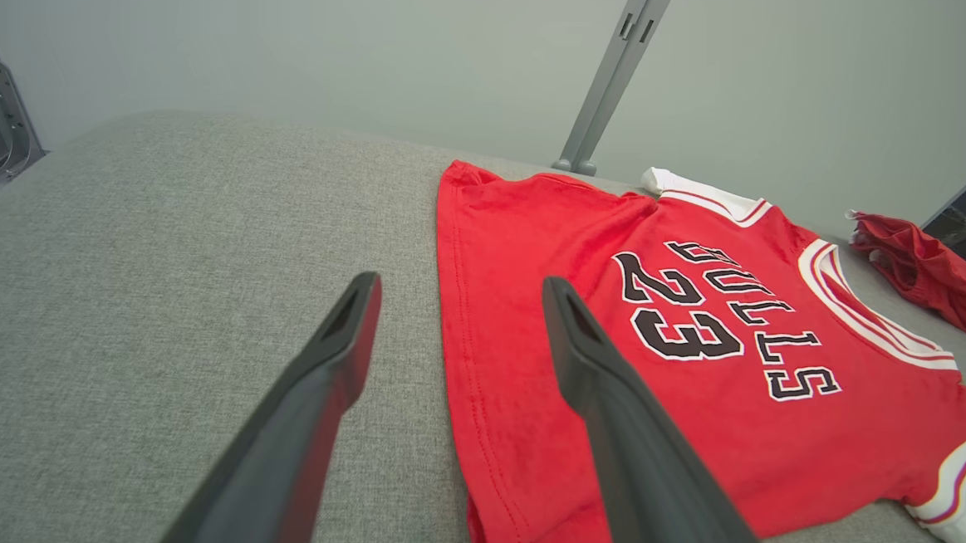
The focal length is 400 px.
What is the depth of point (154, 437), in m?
0.164
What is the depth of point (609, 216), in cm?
34.6
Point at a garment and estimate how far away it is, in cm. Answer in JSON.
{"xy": [820, 405], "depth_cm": 25.2}
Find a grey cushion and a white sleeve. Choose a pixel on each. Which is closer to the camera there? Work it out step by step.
Grey cushion: at (129, 289), depth ≈ 21.0 cm
White sleeve: at (742, 210), depth ≈ 43.8 cm
Compare the depths: 21.0 < 43.8
Closer: grey cushion
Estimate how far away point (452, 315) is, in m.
0.238
